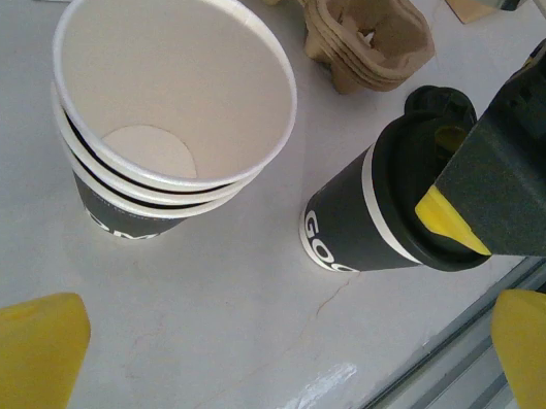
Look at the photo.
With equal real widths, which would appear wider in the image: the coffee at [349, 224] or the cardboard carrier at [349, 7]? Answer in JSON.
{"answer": "the coffee"}

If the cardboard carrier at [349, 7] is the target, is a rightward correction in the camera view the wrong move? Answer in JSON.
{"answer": "no"}

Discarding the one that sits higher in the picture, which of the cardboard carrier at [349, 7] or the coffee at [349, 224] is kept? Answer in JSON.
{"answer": "the coffee"}

